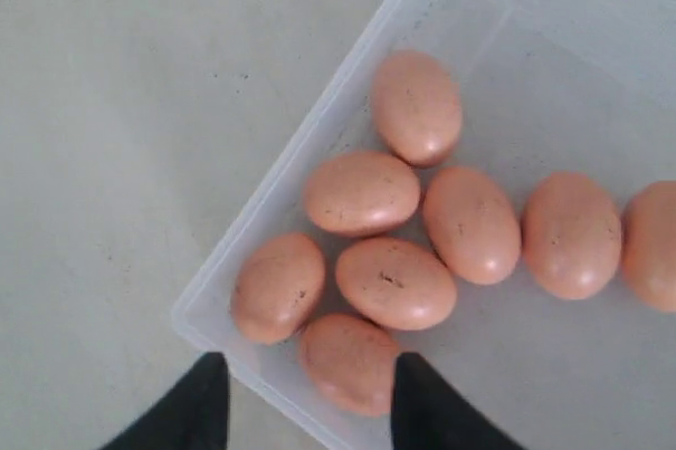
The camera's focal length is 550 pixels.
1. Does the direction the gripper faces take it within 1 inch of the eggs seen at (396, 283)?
No.
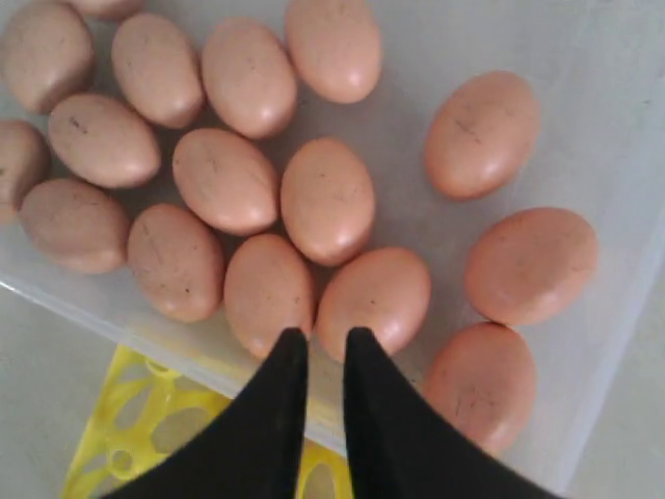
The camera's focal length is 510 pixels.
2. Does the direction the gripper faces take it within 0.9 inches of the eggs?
Yes.
